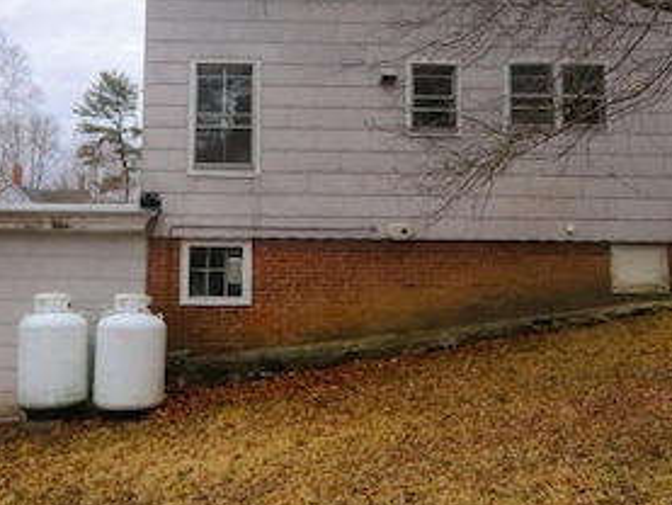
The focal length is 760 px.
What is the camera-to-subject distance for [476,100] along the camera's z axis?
9.62 m

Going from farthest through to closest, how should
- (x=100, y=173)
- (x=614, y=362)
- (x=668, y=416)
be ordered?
(x=100, y=173) > (x=614, y=362) > (x=668, y=416)

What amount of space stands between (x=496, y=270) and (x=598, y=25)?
10.5 feet

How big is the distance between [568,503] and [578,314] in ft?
17.4

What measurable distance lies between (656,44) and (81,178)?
28.4 m

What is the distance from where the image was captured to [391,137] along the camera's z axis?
31.1 feet

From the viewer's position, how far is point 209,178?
30.3ft

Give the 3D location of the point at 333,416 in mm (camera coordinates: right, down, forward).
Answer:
(-44, 1491, 7263)

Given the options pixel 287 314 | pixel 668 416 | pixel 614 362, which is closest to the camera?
pixel 668 416

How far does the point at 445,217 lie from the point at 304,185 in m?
1.78

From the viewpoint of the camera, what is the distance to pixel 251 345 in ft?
30.5

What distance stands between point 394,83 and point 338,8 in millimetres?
1190

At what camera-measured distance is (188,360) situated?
9132mm

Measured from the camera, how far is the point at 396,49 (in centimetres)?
956

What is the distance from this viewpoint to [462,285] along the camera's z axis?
962 centimetres

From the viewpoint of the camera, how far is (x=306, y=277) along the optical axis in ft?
30.8

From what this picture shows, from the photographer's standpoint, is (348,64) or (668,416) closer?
(668,416)

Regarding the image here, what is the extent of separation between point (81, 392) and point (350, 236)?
360 cm

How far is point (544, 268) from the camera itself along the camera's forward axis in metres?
9.75

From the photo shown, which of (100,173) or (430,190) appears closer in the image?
(430,190)

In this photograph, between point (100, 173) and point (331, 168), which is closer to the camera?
point (331, 168)

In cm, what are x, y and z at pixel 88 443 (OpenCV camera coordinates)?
(-238, 180, 735)

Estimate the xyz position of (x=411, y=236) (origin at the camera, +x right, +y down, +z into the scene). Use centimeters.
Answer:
(90, -22, 948)
